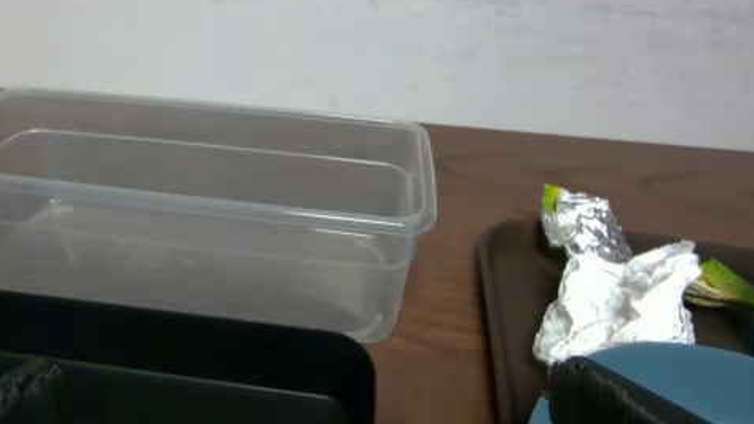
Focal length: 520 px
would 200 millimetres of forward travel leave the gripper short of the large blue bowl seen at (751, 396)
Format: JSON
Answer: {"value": false}
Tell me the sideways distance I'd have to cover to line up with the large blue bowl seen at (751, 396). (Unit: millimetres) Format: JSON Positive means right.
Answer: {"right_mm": 237}
